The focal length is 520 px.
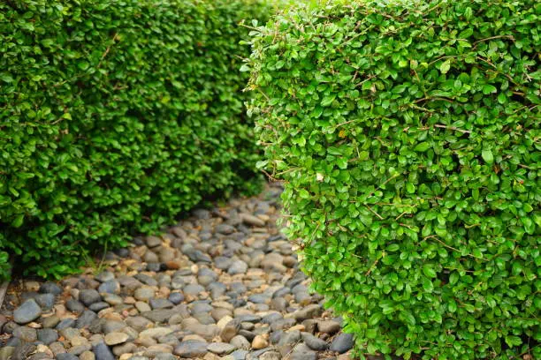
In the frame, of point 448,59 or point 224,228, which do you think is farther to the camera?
point 224,228

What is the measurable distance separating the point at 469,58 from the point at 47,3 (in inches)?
109

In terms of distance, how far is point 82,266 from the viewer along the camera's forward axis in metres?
4.31

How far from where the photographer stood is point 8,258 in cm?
378

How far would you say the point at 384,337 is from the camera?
2838 mm

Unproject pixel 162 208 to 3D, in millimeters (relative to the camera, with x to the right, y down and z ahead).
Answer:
(-1032, 274, 4969)

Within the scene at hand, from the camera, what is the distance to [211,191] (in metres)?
5.38

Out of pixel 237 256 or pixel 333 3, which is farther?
pixel 237 256

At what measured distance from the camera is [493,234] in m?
2.58

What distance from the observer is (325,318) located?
141 inches

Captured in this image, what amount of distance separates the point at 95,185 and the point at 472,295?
2.99 m

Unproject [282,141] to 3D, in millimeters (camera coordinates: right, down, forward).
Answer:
(66, -211, 2863)

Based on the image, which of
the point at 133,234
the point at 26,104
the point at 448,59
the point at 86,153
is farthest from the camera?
the point at 133,234

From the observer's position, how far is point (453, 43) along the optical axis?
2500 mm

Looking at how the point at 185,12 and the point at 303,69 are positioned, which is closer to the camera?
the point at 303,69

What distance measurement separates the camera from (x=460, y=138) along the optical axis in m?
2.63

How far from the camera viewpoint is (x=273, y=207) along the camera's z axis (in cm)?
579

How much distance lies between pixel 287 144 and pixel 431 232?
0.89m

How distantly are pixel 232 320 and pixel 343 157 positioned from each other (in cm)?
165

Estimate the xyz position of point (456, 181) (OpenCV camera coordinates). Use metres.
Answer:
(0.92, 0.01, 2.58)

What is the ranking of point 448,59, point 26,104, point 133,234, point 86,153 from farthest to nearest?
point 133,234 → point 86,153 → point 26,104 → point 448,59

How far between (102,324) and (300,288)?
1470 mm

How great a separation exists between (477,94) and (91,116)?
2.87 meters
